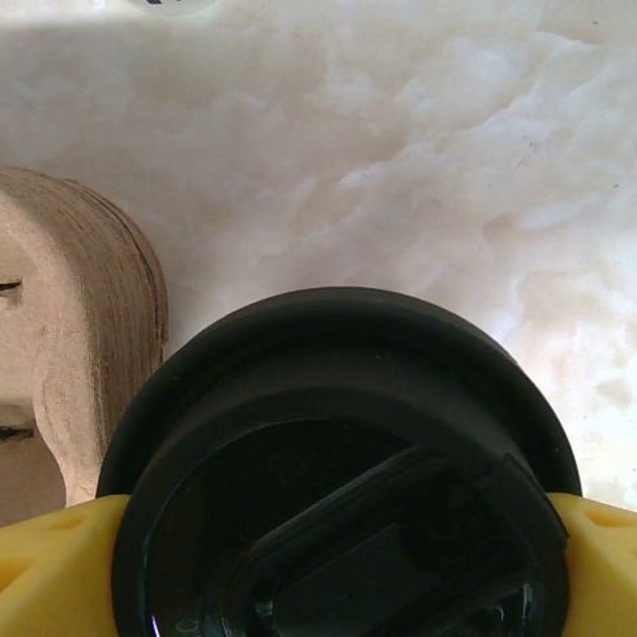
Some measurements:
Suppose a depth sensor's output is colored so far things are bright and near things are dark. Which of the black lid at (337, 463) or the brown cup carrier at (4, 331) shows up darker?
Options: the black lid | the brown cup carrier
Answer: the black lid
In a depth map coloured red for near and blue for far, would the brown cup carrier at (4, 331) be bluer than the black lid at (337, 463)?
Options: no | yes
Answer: yes
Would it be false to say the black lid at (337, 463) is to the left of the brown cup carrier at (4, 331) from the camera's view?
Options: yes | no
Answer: yes
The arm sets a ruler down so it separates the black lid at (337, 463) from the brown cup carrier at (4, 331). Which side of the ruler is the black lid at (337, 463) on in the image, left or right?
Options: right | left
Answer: right
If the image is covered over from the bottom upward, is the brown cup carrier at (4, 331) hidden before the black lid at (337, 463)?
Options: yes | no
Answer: no
